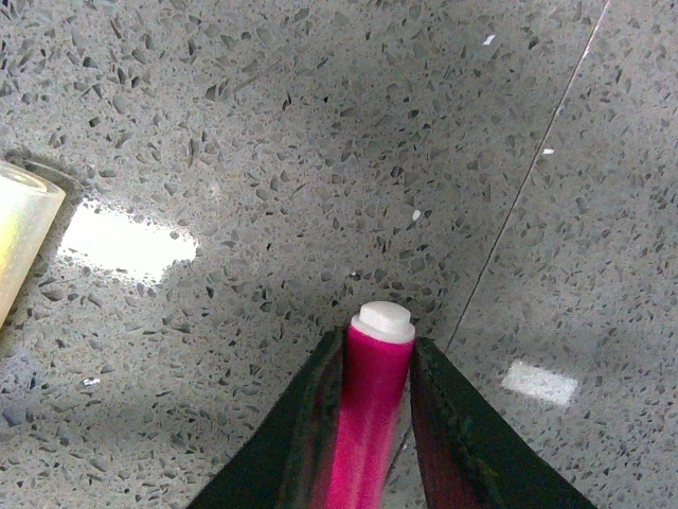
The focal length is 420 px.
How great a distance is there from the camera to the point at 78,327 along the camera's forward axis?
0.099 meters

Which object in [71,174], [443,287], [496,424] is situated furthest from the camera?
[443,287]

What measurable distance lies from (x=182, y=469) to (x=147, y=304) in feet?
0.154

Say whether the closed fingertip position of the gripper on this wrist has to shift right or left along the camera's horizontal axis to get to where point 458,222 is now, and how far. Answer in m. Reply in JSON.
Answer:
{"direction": "right", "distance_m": 0.023}

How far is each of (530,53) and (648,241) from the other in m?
0.066

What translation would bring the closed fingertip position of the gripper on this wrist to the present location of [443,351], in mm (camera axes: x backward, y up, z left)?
(-13, -2, -20)

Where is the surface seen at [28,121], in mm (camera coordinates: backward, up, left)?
(-89, 29, 66)

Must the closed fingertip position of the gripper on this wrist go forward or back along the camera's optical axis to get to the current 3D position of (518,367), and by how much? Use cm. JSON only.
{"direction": "forward", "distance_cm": 2.1}

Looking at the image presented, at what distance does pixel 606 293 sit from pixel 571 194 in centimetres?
3.3

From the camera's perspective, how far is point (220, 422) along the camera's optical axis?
0.111 meters

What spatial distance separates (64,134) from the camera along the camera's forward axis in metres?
0.090

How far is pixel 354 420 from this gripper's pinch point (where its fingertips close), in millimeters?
16

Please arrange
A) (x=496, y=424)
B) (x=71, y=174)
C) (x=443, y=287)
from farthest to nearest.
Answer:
(x=443, y=287) → (x=71, y=174) → (x=496, y=424)

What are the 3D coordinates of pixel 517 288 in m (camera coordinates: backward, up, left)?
(-0.115, -0.008, -0.049)

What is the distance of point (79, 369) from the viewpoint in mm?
101

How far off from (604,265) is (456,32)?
0.077 metres

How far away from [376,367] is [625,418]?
9.9 centimetres

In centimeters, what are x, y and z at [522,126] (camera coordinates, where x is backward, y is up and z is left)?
(-10.8, 3.4, -4.7)

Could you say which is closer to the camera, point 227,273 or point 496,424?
point 496,424

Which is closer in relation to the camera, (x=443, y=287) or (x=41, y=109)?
(x=41, y=109)

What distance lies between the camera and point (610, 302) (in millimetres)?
124

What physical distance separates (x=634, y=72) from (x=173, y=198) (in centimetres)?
12.2

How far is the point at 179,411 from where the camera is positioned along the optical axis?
10.9cm

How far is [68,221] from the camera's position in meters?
0.094

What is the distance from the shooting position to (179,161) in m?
0.096

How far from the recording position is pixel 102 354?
10.2cm

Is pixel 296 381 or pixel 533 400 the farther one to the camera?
pixel 533 400
